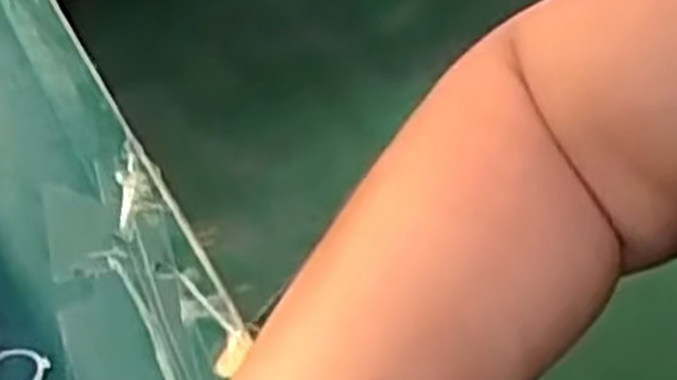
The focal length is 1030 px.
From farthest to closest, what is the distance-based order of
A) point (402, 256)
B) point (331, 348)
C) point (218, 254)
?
point (218, 254) > point (402, 256) > point (331, 348)

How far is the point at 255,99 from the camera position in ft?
4.780

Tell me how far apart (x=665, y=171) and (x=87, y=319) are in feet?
0.642

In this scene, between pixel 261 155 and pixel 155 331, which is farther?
pixel 261 155

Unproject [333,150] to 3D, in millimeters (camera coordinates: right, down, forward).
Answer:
(-7, -57, 1483)

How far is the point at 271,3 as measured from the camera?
1631 millimetres

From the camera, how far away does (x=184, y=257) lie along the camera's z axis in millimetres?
376

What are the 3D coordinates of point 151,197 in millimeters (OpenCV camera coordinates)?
(-73, 3, 396)

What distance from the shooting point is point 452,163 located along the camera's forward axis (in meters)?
0.337

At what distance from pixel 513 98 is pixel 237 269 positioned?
1004 millimetres

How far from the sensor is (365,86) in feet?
5.014

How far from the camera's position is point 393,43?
62.36 inches

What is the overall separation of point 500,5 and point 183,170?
0.732 m

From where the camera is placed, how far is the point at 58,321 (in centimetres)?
35.4

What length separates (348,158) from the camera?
148.2 cm

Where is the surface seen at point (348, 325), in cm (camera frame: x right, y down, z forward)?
(0.3, 3.8, 28.9)

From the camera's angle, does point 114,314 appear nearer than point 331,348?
No

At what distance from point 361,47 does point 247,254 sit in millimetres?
401

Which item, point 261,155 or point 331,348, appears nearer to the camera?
point 331,348

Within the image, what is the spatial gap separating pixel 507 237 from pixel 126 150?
16.9 centimetres

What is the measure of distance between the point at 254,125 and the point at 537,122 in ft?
3.732

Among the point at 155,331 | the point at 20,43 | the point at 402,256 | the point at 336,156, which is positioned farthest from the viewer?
the point at 336,156

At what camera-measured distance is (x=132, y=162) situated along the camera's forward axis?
0.409 metres
